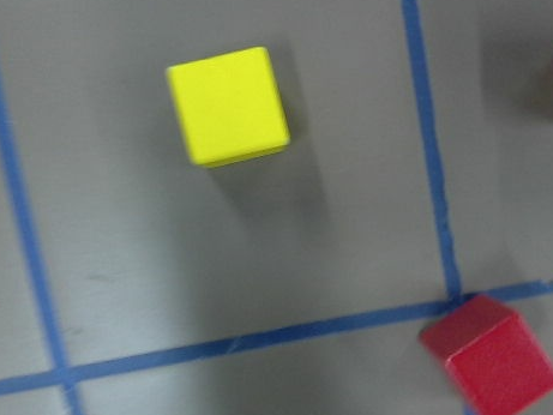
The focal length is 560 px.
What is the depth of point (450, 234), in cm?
33.5
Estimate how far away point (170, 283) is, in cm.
33.0
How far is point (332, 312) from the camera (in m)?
0.336
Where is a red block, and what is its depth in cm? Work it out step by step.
Position in the image: (486, 346)
Opposite edges: (458, 308), (525, 408)
Apparent span = sqrt((525 - 458)^2 + (408 - 308)^2) = 120 px
True span: about 6.4 cm
Depth = focal length * true span / apparent span = 560 * 6.4 / 120 = 29.9 cm
